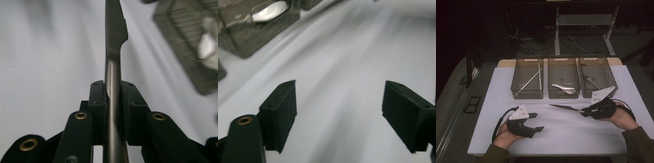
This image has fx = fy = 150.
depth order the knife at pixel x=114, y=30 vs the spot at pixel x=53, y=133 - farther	the spot at pixel x=53, y=133
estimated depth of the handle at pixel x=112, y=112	8.8 cm
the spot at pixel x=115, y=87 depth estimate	10.5 cm
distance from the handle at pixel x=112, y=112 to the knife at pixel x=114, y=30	8.4 cm
